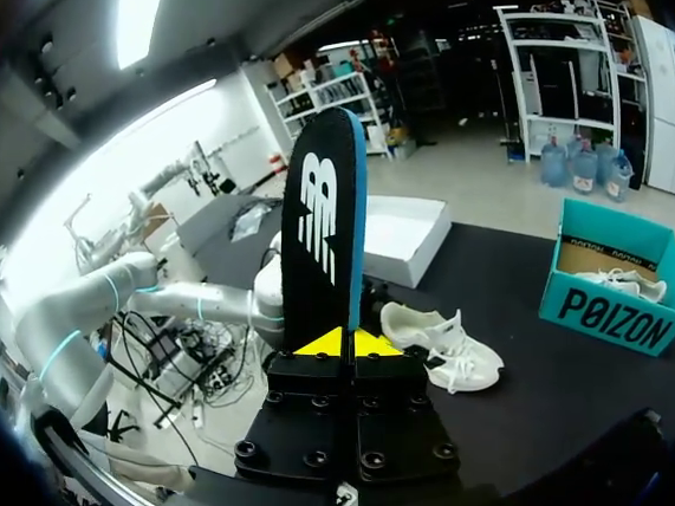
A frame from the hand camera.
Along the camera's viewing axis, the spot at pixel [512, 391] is 34.6 cm out.
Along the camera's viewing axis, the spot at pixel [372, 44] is 250.4 cm out.
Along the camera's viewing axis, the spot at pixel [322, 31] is 328.0 cm out.
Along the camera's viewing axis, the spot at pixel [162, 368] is 140.9 cm out.
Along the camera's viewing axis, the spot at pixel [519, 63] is 155.3 cm out.
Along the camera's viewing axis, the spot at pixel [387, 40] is 257.1 cm out.
